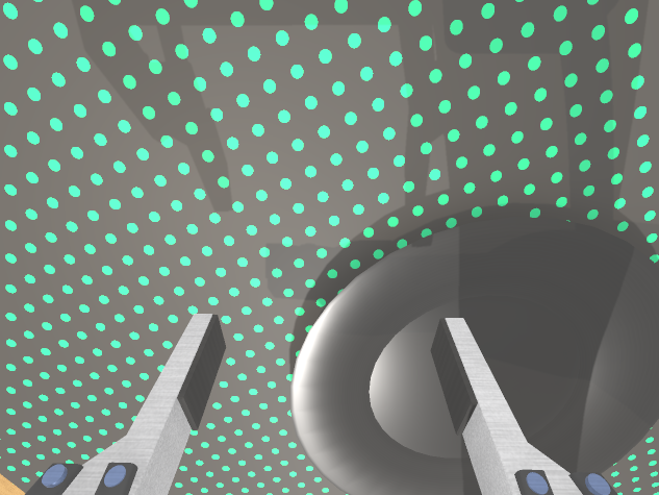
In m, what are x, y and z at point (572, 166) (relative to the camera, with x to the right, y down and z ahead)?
(0.125, -0.042, 0.162)

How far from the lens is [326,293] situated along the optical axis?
0.187m

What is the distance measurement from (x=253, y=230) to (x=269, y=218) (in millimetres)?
11

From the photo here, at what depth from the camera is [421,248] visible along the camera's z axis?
0.160m

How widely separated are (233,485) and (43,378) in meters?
0.157

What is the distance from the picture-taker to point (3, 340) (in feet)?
0.640

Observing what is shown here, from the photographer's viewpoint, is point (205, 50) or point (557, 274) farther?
point (557, 274)

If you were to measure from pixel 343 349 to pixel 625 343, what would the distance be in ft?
0.562

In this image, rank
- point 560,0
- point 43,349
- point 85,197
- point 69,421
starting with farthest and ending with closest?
point 69,421, point 43,349, point 85,197, point 560,0

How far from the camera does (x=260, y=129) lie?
15.3cm

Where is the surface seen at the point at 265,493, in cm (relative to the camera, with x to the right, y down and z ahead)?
(-5.1, 19.8, 25.2)

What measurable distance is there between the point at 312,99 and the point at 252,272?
98 mm

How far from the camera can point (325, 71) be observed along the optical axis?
145 mm

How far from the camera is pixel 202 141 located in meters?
0.155

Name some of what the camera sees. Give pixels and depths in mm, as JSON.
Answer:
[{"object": "plate", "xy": [532, 329], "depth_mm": 194}]

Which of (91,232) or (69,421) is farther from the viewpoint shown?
(69,421)

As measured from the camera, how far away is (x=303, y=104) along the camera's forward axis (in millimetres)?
150

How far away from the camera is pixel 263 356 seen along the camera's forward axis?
20.3cm
